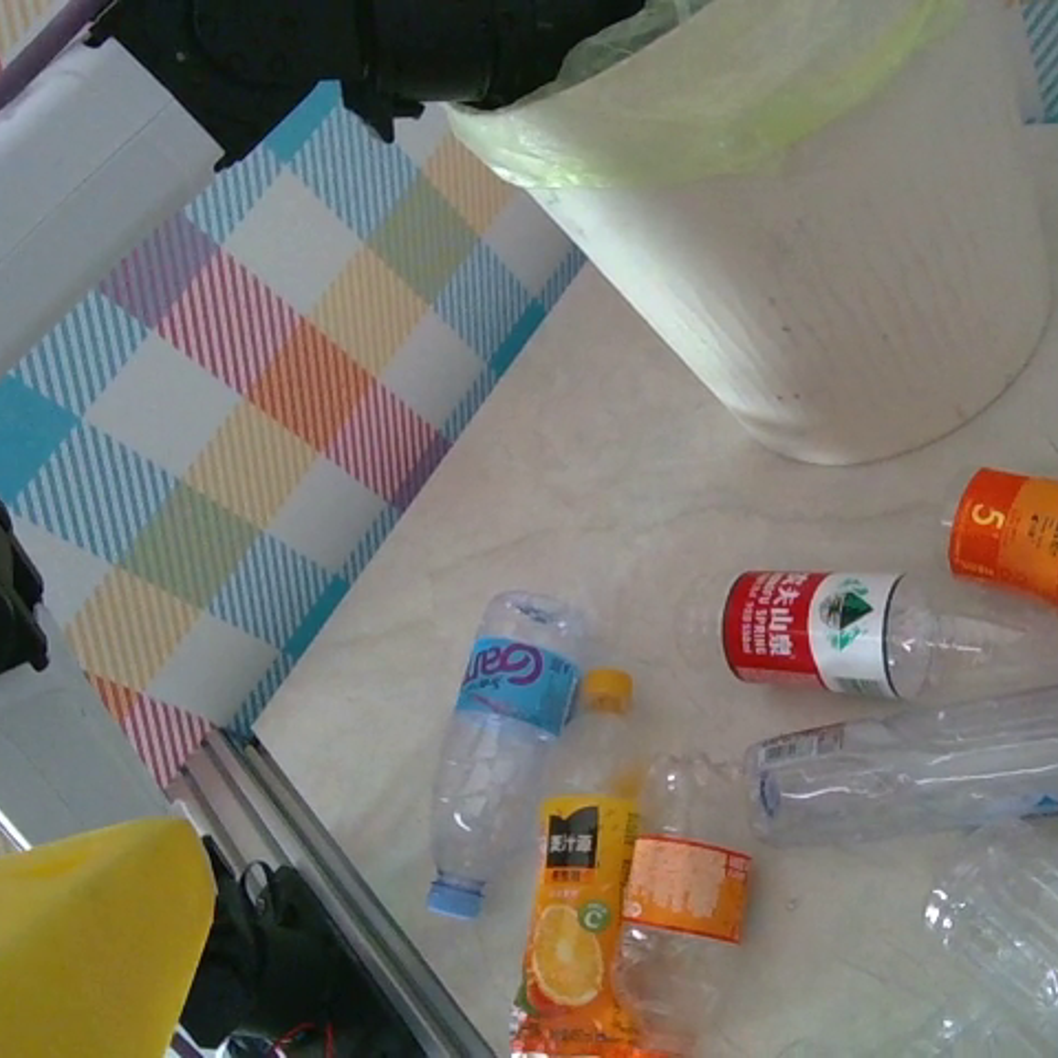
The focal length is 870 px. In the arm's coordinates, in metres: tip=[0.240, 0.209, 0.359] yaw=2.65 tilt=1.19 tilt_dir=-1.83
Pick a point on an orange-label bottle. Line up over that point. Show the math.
Orange-label bottle: at (1052, 538)
Going straight down, the gripper lands: below the picture
Error right in the picture ≈ 0.057 m
Error up in the picture ≈ 0.210 m
Picture right, in the arm's axes = (cos(yaw), sin(yaw)) = (cos(2.65), sin(2.65)) = (-0.882, 0.472)
Picture up, in the arm's axes = (-sin(yaw), cos(yaw)) = (-0.472, -0.882)
Move = error right × picture right + error up × picture up = 0.057 × (-0.882, 0.472) + 0.210 × (-0.472, -0.882) = (-0.149, -0.158) m
Target = tip + move = (0.240, 0.209) + (-0.149, -0.158) = (0.091, 0.051) m
Length of the move = √((-0.149)² + (-0.158)²) = 0.217 m
Lined up before the move (within 0.02 m)? 0.217 ≥ 0.02, so no
